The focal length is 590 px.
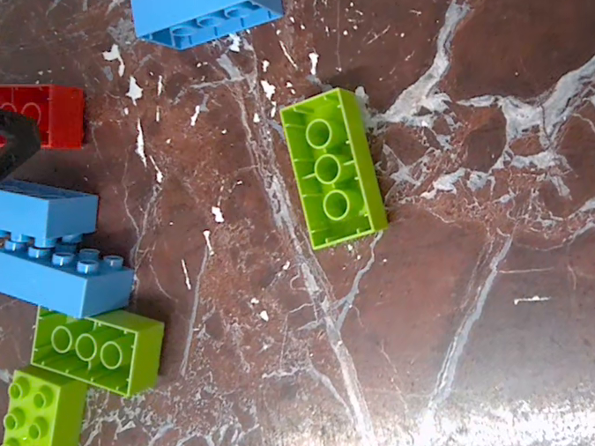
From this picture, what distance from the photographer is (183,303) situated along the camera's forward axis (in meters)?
0.351

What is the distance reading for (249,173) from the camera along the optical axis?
1.070 feet

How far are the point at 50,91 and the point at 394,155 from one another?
187 mm

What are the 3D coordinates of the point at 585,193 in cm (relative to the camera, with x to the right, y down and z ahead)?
(12.6, -1.1, 24.2)

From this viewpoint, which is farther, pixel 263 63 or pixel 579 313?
pixel 263 63

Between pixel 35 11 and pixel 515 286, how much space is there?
1.016 feet

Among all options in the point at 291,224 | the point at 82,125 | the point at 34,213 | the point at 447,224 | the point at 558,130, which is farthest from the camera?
the point at 82,125

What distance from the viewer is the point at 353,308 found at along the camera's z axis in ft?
0.992

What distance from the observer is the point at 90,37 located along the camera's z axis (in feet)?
1.215

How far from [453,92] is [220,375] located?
0.184m

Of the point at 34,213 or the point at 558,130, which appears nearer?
the point at 558,130

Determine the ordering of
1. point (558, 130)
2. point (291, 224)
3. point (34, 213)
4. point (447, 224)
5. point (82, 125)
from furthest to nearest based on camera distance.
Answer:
point (82, 125), point (34, 213), point (291, 224), point (447, 224), point (558, 130)

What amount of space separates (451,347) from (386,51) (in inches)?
5.38

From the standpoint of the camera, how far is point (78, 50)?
1.228 feet

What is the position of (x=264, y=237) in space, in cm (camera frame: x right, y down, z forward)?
(-1.4, 0.6, 32.5)

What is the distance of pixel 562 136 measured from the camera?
246 millimetres

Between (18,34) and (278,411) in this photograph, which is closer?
(278,411)

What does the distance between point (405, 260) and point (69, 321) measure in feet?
0.609

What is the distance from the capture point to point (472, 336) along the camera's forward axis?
27.3 centimetres

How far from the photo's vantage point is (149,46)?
351 mm

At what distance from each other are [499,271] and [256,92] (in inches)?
5.93

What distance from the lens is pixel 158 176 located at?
0.354 metres

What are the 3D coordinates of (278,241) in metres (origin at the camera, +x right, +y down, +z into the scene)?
(-0.006, 0.008, 0.320)
